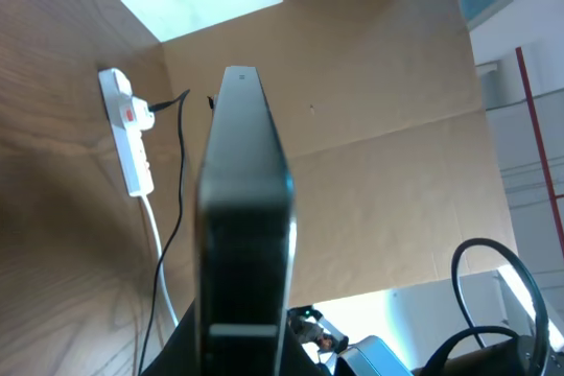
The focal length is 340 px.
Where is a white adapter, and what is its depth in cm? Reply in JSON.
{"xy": [130, 115], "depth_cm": 51.9}
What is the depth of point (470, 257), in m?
0.871
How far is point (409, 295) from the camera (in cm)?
302.3
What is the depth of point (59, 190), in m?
0.374
